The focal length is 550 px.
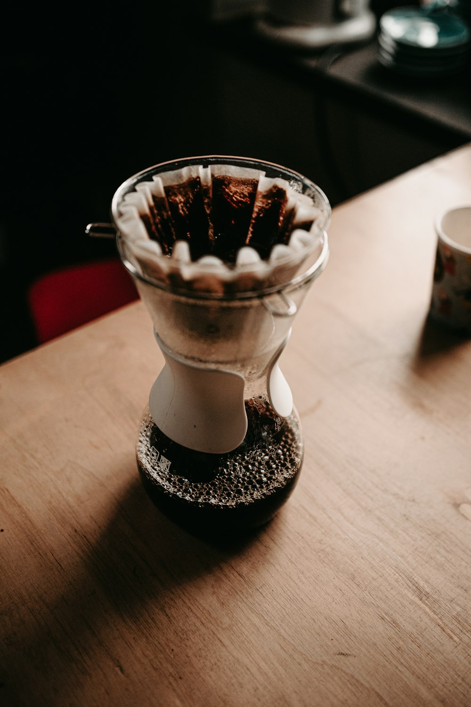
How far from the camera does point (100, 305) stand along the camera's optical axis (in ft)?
3.47

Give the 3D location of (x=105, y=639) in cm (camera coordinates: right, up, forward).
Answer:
(-10, -23, 44)

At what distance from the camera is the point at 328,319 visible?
28.7 inches

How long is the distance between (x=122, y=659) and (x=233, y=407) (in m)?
0.21

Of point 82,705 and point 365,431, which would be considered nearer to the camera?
point 82,705

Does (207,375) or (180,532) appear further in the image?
(180,532)

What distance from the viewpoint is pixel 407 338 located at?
708 mm

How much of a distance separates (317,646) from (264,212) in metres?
0.35

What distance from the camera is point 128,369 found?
661 mm

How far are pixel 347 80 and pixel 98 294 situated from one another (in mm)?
893

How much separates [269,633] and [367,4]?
199 cm

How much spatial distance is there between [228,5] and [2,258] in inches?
45.6

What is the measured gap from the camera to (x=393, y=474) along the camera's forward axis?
1.84 ft

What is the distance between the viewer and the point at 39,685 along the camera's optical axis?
415mm

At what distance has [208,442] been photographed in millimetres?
447

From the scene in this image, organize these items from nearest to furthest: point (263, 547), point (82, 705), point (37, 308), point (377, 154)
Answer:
point (82, 705) → point (263, 547) → point (37, 308) → point (377, 154)

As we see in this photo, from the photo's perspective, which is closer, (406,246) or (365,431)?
(365,431)

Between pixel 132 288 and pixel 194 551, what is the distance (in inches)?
27.1

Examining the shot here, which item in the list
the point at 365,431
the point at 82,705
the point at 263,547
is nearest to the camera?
the point at 82,705

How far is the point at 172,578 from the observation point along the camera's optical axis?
0.48m

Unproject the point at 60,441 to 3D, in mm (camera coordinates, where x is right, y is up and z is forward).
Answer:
(-187, -94, 584)

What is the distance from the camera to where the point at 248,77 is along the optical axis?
2010 mm

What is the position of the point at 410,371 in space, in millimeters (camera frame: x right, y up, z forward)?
(213, -22, 666)
